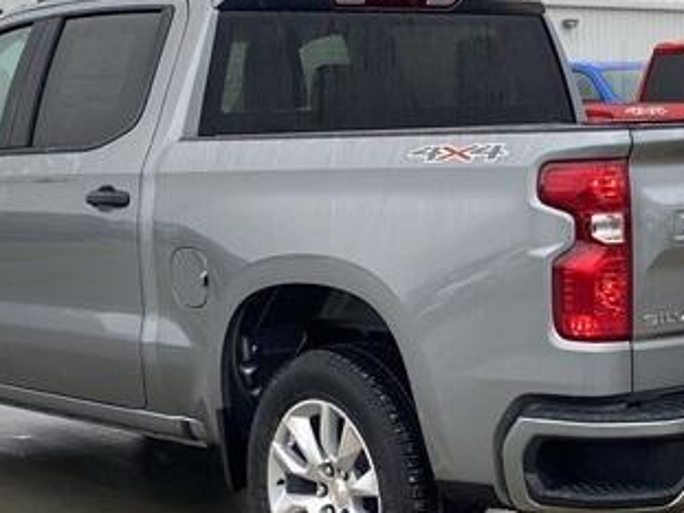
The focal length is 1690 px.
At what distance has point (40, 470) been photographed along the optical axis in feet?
24.6

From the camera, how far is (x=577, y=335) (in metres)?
4.26

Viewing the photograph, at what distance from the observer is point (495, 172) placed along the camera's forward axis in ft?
14.5

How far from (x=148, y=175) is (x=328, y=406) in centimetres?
120

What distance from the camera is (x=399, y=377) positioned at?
496 centimetres

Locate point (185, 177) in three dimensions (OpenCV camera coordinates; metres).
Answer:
(-0.51, -0.26, 5.51)

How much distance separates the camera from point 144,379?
572 cm

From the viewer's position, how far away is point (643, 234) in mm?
4246

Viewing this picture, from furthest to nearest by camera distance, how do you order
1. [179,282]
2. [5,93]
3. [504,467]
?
[5,93], [179,282], [504,467]

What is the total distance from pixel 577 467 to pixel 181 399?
1.64 metres

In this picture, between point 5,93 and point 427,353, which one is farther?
point 5,93

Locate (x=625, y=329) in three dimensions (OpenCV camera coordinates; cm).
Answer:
(72, 18, 425)

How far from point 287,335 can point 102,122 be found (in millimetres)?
1133

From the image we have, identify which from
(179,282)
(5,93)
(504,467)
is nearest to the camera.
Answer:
(504,467)

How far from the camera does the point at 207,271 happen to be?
5387 mm

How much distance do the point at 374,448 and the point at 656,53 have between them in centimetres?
990

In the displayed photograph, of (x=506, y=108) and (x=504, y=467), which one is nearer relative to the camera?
(x=504, y=467)

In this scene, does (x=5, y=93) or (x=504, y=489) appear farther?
(x=5, y=93)

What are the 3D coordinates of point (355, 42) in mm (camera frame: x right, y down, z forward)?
(47, -756, 5997)

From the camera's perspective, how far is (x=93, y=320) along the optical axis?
19.5 feet

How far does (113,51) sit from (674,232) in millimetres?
2564

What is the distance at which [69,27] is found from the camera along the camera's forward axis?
6397 mm

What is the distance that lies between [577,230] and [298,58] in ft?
6.17
